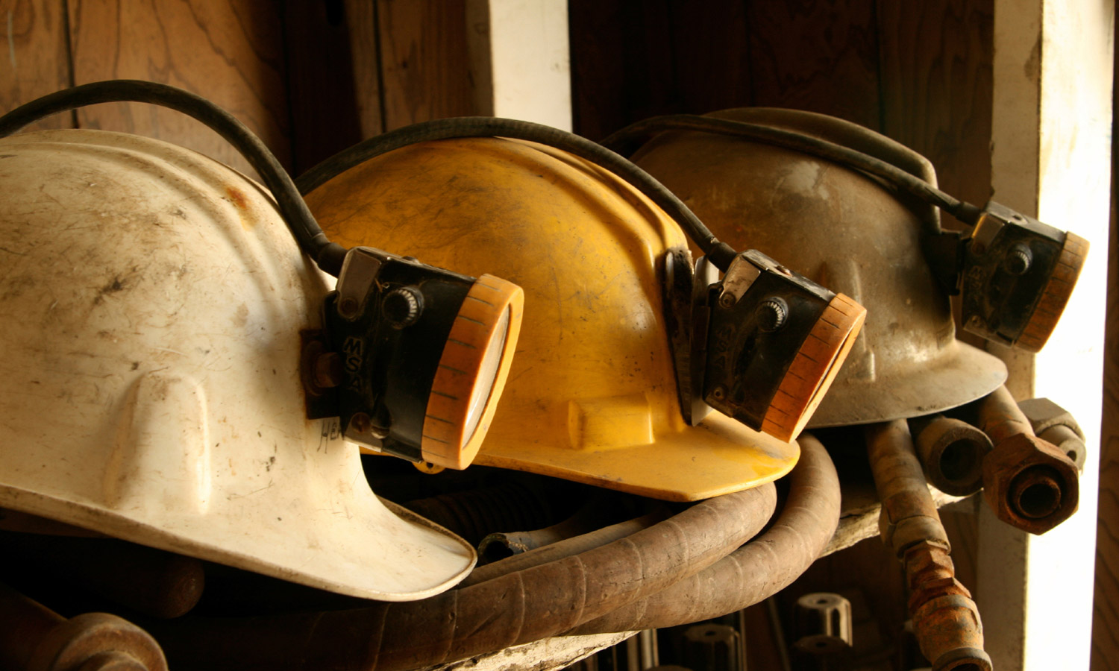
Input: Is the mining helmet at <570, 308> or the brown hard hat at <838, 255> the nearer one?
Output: The mining helmet.
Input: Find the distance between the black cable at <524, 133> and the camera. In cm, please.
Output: 53.1 cm.
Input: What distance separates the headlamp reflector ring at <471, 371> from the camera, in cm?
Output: 36.8 cm.
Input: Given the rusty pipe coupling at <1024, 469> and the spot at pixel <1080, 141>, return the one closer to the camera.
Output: The rusty pipe coupling at <1024, 469>.
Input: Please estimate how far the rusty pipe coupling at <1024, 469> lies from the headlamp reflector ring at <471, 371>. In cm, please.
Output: 31.8 cm.
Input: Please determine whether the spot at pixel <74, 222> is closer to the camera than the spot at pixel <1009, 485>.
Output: Yes.
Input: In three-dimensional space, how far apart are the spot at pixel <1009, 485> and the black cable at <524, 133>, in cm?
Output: 30.4 cm.
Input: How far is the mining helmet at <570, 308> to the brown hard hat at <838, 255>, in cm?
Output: 20.3 cm.
